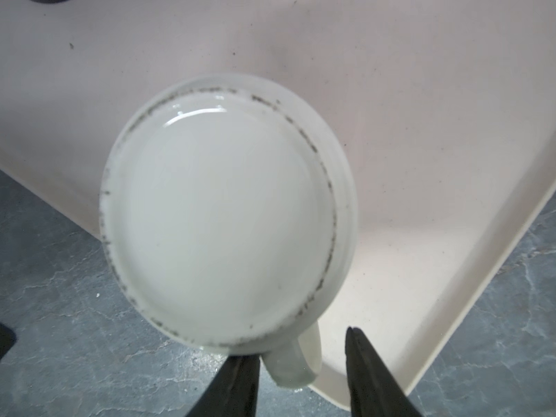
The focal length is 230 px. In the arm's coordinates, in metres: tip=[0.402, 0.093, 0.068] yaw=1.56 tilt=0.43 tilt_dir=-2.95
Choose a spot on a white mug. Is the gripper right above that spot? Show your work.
White mug: at (222, 217)
Where the gripper would land: (299, 340)
Gap right in the picture ≈ -0.020 m
Gap up in the picture ≈ 0.049 m
Picture right, in the arm's axes = (cos(yaw), sin(yaw)) = (cos(1.56), sin(1.56)) = (0.011, 1.000)
Picture up, in the arm's axes = (-sin(yaw), cos(yaw)) = (-1.000, 0.011)
Move = gap right × picture right + gap up × picture up = -0.020 × (0.011, 1.000) + 0.049 × (-1.000, 0.011) = (-0.049, -0.019) m
Target = tip + move = (0.402, 0.093) + (-0.049, -0.019) = (0.353, 0.074) m
Distance to move = √((-0.049)² + (-0.019)²) = 0.053 m
Lined up (within 0.02 m)? 0.053 ≥ 0.02, so no
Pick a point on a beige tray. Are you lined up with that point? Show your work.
Beige tray: at (446, 108)
Where the gripper would land: (299, 340)
Gap right in the picture ≈ 0.080 m
Gap up in the picture ≈ 0.102 m
Picture right, in the arm's axes = (cos(yaw), sin(yaw)) = (cos(1.56), sin(1.56)) = (0.011, 1.000)
Picture up, in the arm's axes = (-sin(yaw), cos(yaw)) = (-1.000, 0.011)
Move = gap right × picture right + gap up × picture up = 0.080 × (0.011, 1.000) + 0.102 × (-1.000, 0.011) = (-0.101, 0.081) m
Target = tip + move = (0.402, 0.093) + (-0.101, 0.081) = (0.301, 0.174) m
Distance to move = √((-0.101)² + 0.081²) = 0.129 m
Lined up (within 0.02 m)? 0.129 ≥ 0.02, so no
